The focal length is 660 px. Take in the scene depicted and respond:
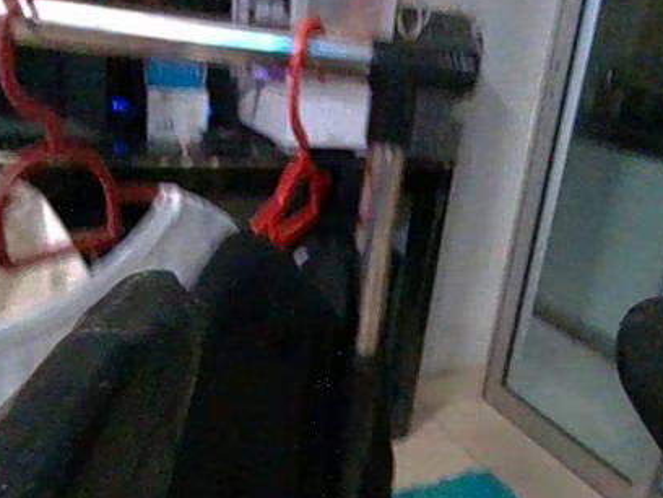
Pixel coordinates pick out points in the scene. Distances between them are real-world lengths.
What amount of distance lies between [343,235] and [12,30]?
0.191 m

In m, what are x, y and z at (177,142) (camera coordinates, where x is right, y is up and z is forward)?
(-0.254, 0.178, 1.119)

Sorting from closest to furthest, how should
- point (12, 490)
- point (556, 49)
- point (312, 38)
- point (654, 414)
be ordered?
point (12, 490) → point (654, 414) → point (312, 38) → point (556, 49)

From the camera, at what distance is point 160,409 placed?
0.084 m

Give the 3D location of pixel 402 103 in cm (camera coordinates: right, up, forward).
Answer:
(3.5, 7.1, 32.1)

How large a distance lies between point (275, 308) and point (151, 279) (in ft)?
0.738

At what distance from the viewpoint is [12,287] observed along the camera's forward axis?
0.429 m

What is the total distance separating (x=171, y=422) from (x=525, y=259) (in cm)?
148.0

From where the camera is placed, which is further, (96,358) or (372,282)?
(372,282)

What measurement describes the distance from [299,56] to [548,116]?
3.996ft

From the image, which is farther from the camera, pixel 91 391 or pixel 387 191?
pixel 387 191

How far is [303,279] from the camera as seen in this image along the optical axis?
33.8 cm

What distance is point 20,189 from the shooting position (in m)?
0.454

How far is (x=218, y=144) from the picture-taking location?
1.136m

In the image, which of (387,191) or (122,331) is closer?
(122,331)

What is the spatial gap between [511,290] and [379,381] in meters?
1.204

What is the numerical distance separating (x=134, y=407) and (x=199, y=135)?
1114mm

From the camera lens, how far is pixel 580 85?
136.8cm

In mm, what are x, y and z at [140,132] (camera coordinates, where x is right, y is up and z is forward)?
(-311, 191, 1103)

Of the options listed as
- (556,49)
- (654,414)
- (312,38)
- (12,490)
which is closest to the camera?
(12,490)

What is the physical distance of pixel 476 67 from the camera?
1.044 feet

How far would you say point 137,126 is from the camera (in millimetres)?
1097

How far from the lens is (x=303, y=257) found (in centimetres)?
36.1
